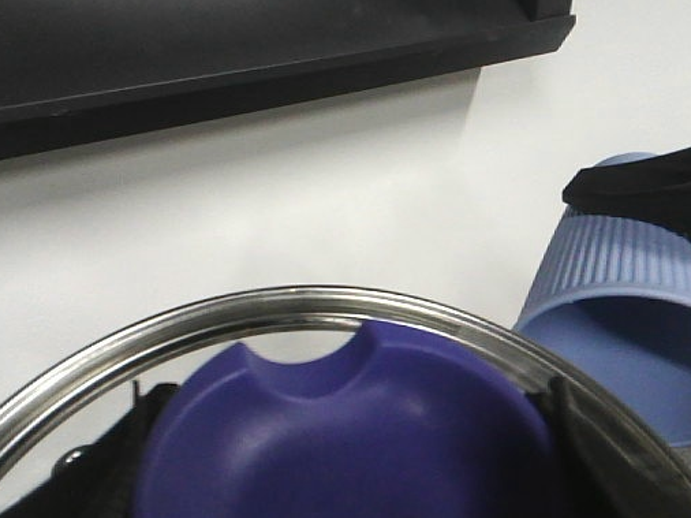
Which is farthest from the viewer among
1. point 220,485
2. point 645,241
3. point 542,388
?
point 645,241

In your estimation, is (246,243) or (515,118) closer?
(246,243)

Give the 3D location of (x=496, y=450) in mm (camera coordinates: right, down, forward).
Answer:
(21, 27, 96)

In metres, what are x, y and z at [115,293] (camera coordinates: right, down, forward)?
(-0.135, 0.020, 0.399)

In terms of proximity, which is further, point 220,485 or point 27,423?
point 27,423

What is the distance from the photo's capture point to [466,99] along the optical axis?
20.11 inches

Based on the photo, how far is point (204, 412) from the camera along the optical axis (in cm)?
9.3

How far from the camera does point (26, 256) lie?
363mm

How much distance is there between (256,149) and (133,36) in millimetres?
123

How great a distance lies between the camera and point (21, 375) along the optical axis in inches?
15.01

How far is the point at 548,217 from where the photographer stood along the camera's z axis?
61.1 centimetres

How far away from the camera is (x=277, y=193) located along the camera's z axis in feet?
1.450

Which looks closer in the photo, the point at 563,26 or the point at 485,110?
the point at 563,26

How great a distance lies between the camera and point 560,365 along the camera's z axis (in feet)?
0.612

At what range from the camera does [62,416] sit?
0.163 m

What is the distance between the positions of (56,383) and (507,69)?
1.479ft

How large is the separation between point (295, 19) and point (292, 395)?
11.82 inches

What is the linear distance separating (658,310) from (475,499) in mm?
234

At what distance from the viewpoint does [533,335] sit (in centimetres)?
28.3

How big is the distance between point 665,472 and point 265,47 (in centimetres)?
27.0

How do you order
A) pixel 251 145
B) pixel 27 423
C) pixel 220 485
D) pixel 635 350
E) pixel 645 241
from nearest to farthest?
pixel 220 485
pixel 27 423
pixel 645 241
pixel 635 350
pixel 251 145

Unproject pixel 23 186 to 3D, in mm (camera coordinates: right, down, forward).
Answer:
(-167, -38, 352)

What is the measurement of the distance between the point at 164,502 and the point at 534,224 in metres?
0.556
